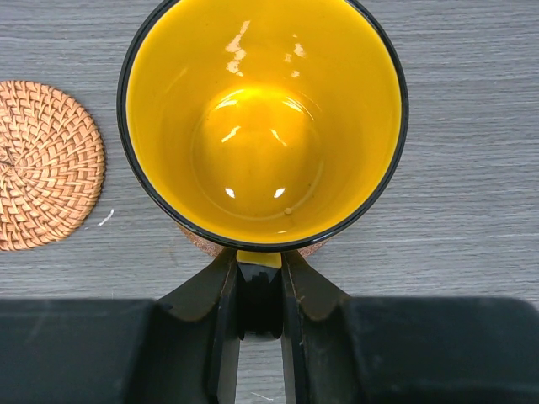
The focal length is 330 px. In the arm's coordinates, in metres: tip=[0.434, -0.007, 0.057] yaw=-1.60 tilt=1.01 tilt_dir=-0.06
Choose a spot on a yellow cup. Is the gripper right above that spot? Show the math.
Yellow cup: pixel (263, 111)
Going straight down, the gripper lands at: (260, 245)
Error right in the image ≈ 0.001 m
Error up in the image ≈ 0.058 m
Image right, in the arm's axes = (cos(yaw), sin(yaw)) = (cos(-1.60), sin(-1.60)) = (-0.029, -1.000)
Image up, in the arm's axes = (-sin(yaw), cos(yaw)) = (1.000, -0.029)
Move = error right × image right + error up × image up = 0.001 × (-0.029, -1.000) + 0.058 × (1.000, -0.029) = (0.058, -0.003) m
New position = tip + move = (0.434, -0.007) + (0.058, -0.003) = (0.492, -0.010) m
Distance to move = √(0.058² + (-0.003)²) = 0.058 m
Lined up (within 0.02 m)? 0.058 ≥ 0.02, so no
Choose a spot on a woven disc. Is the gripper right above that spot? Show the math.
Woven disc: pixel (51, 146)
Going straight down, the gripper lands at: (260, 245)
Error right in the image ≈ -0.117 m
Error up in the image ≈ 0.056 m
Image right, in the arm's axes = (cos(yaw), sin(yaw)) = (cos(-1.60), sin(-1.60)) = (-0.029, -1.000)
Image up, in the arm's axes = (-sin(yaw), cos(yaw)) = (1.000, -0.029)
Move = error right × image right + error up × image up = -0.117 × (-0.029, -1.000) + 0.056 × (1.000, -0.029) = (0.059, 0.115) m
New position = tip + move = (0.434, -0.007) + (0.059, 0.115) = (0.493, 0.108) m
Distance to move = √(0.059² + 0.115²) = 0.129 m
Lined up (within 0.02 m)? 0.129 ≥ 0.02, so no
